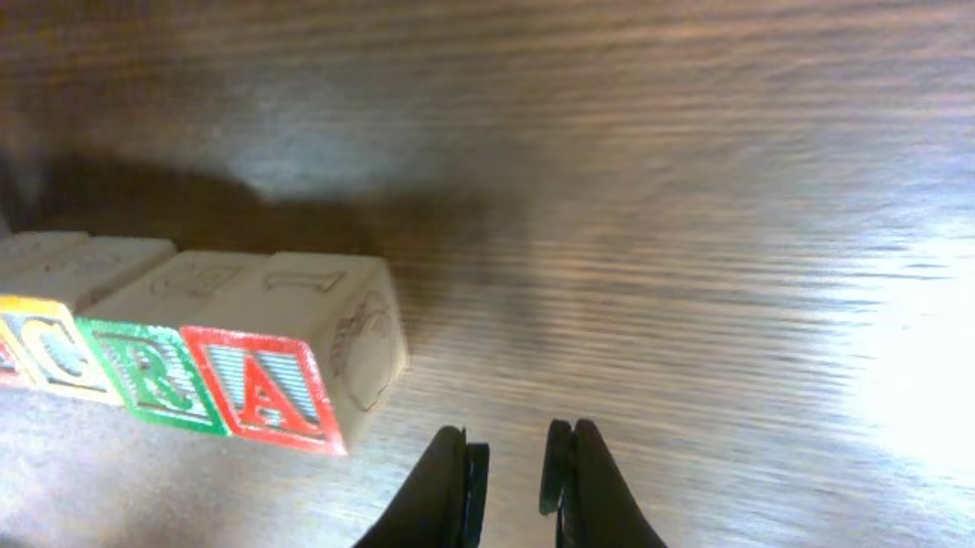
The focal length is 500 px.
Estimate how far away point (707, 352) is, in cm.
9.8
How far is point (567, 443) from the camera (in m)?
0.081
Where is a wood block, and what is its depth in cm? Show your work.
Location: (83, 273)
Edges: (43, 389), (97, 237)
Size in the image = √((97 − 43)² + (389 − 237)²) = 161 px
True size ≈ 4.0 cm
Depth = focal length × true size / size in the image = 500 × 4.0 / 161 = 12.4 cm
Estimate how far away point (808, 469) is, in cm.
10.5
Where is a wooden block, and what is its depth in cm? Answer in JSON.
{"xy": [28, 248], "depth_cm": 13.0}
